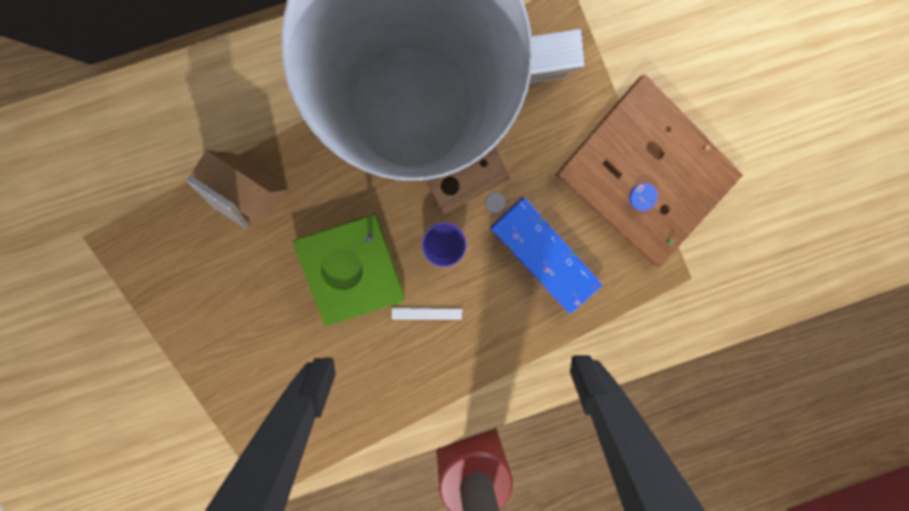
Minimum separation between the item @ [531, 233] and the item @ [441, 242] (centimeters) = 3
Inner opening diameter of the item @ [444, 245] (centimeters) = 4
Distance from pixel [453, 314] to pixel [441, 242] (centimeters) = 9
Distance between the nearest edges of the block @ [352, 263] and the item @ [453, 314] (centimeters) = 1
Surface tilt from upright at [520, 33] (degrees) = 0
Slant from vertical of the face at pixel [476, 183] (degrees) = 90
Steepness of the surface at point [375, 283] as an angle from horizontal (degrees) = 0
